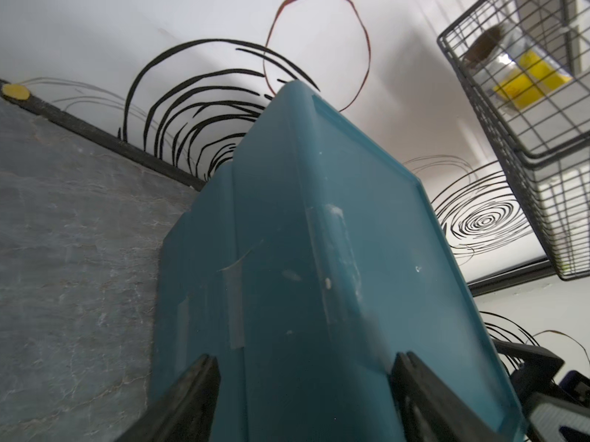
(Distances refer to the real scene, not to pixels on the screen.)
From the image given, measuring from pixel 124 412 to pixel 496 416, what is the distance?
0.27m

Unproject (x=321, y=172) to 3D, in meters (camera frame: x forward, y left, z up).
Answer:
(0.116, -0.013, 0.021)

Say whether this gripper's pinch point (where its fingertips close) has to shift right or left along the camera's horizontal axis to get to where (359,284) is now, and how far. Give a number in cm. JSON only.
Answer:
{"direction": "right", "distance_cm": 2.2}

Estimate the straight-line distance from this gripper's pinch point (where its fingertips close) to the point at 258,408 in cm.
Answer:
3.3

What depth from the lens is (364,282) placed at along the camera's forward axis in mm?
102

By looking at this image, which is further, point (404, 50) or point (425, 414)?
point (404, 50)

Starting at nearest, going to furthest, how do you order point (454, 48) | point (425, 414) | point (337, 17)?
point (425, 414) < point (454, 48) < point (337, 17)

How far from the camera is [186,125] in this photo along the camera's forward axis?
31.9 cm

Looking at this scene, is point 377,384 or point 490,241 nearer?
point 377,384

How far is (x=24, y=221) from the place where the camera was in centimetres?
21.5

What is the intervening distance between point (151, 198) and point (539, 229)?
0.40m

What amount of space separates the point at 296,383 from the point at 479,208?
0.54 m

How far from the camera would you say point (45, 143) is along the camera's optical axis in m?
0.25

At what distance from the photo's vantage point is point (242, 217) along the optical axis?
149mm

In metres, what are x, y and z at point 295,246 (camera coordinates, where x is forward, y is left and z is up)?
(0.107, -0.001, -0.011)

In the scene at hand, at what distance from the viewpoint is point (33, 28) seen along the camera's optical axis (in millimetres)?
240

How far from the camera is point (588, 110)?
4.90 inches

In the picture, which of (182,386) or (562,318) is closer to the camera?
(182,386)

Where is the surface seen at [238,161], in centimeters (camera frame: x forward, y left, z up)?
(16.9, 3.7, 3.7)

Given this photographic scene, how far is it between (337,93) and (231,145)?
15.4 centimetres

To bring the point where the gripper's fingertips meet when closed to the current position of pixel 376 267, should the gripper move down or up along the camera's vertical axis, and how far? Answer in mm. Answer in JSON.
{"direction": "up", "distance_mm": 30}

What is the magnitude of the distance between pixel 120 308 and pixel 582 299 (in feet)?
3.08

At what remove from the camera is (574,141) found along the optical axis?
12.2 cm

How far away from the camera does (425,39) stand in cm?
25.7

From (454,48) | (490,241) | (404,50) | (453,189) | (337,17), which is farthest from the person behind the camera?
(490,241)

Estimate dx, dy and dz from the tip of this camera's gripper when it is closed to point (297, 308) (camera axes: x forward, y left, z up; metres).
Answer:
(0.005, 0.003, 0.018)

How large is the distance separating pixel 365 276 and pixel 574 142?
130 millimetres
